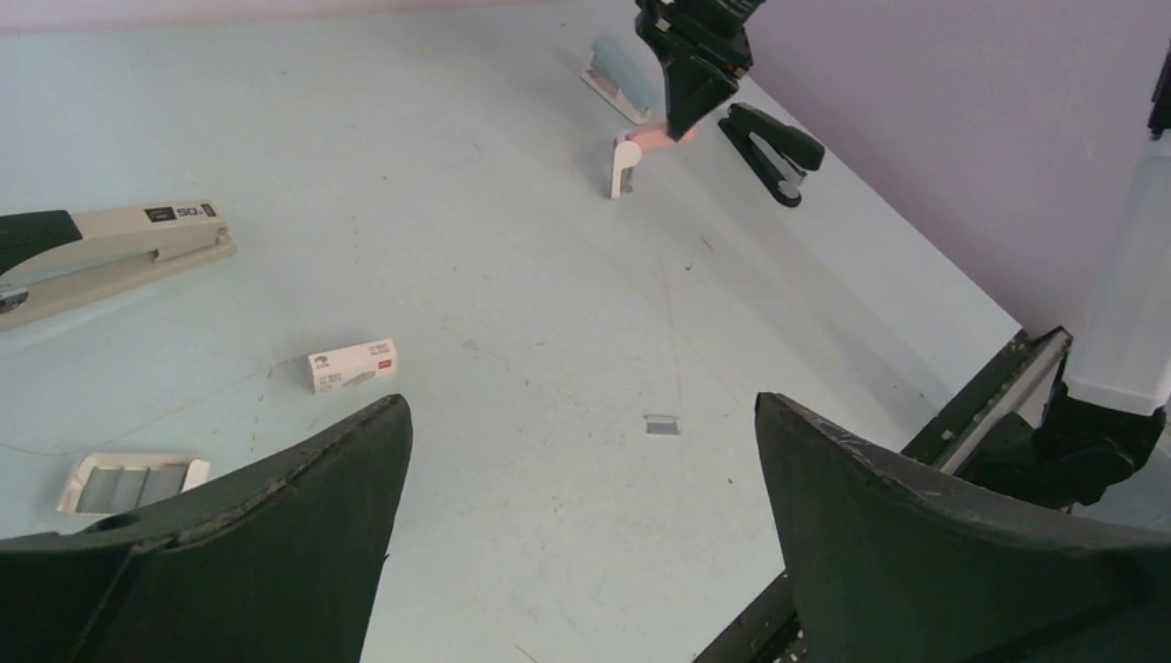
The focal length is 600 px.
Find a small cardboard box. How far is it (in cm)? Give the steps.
Location: (343, 366)
Endpoints: (312, 375), (397, 356)
Size in the image = √((397 − 312)² + (375 − 356)²) = 87 px
True size ≈ 5.3 cm
Distance from the camera = focal length × true size ÷ size in the image = 600 × 5.3 ÷ 87 = 36.6 cm
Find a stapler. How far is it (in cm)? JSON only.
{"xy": [95, 254], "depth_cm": 36.5}
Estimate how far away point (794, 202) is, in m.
0.69
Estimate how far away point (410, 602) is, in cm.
34.4
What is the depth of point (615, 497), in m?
0.42
